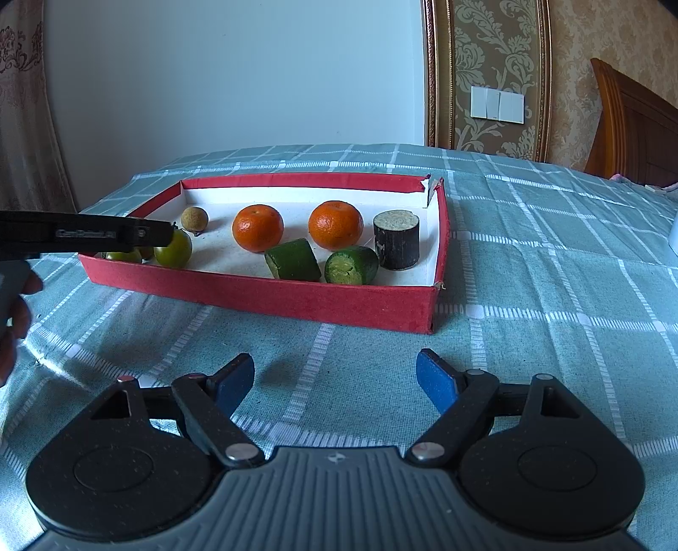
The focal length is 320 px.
**Question:** Is it the spot at pixel (350,540) or the spot at pixel (336,158) that's closer to the camera?
**Answer:** Between the spot at pixel (336,158) and the spot at pixel (350,540), the nearer to the camera turns out to be the spot at pixel (350,540).

**Question:** Compared to the spot at pixel (301,197), how much farther from the lens is the spot at pixel (279,62) (centimetres)?
**Answer:** Along the optical axis, the spot at pixel (279,62) is offset behind the spot at pixel (301,197) by 35.7 cm.

**Question:** Give me the range from the camera to the spot at pixel (179,236). Report lengths in centimetres.
**Answer:** The z-distance from the camera to the spot at pixel (179,236) is 24.1 cm.

**Question:** Which is nearer to the camera, would you say: the spot at pixel (173,143) or the spot at pixel (520,266)?
**Answer:** For the spot at pixel (173,143) versus the spot at pixel (520,266), closer to the camera is the spot at pixel (520,266).

**Question:** Compute the norm of the vector from the spot at pixel (520,266) to the spot at pixel (350,540). Report lengths in centimetres.
**Answer:** The estimated distance from the spot at pixel (350,540) to the spot at pixel (520,266) is 25.2 cm.

